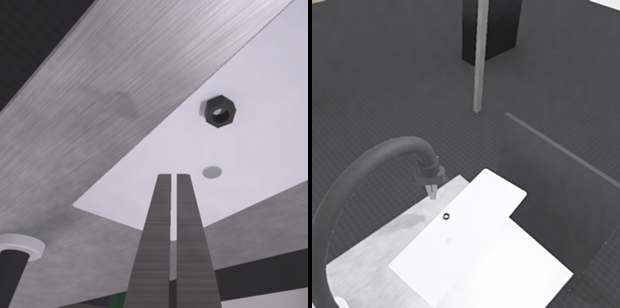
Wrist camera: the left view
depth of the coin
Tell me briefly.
About 280 mm from the camera.
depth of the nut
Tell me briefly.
About 212 mm from the camera.
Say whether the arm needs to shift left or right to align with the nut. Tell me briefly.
Confirmed: right.
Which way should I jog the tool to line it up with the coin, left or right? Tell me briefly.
Should be right.
